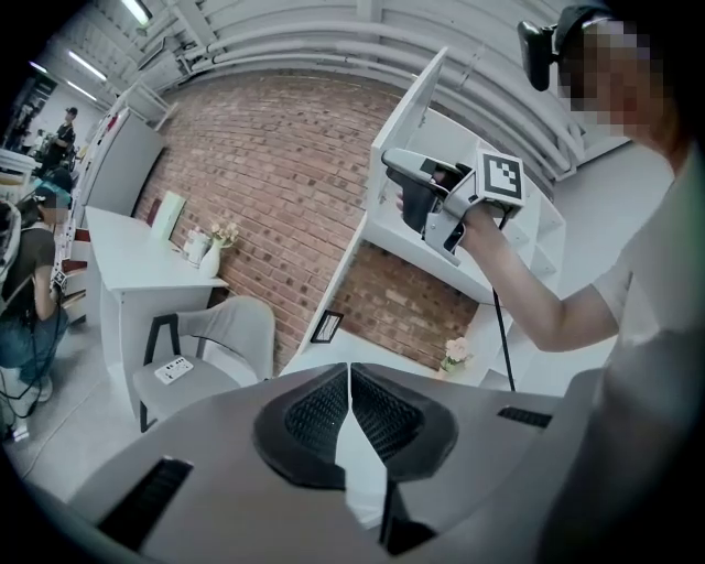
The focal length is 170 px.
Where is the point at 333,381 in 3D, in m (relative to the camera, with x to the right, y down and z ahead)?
(-0.010, 0.057, 0.088)

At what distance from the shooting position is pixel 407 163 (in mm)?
184

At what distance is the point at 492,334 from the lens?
22.75 inches

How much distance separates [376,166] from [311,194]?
0.67 m

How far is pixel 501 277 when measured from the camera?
17.7 cm

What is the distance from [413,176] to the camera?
0.618 ft

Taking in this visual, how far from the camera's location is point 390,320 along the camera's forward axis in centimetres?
83.2

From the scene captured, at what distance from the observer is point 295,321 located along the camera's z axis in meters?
0.84

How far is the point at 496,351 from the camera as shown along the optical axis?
523 mm

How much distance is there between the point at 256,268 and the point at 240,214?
0.34 metres

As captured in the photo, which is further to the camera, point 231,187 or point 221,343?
point 231,187

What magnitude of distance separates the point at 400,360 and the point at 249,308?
76.5 centimetres

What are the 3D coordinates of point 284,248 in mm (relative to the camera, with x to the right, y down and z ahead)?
(-347, -185, 827)

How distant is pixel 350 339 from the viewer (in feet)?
2.48

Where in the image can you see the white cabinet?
[538,234]

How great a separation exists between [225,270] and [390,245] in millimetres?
906

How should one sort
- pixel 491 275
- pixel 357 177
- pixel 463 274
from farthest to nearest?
pixel 357 177 → pixel 463 274 → pixel 491 275
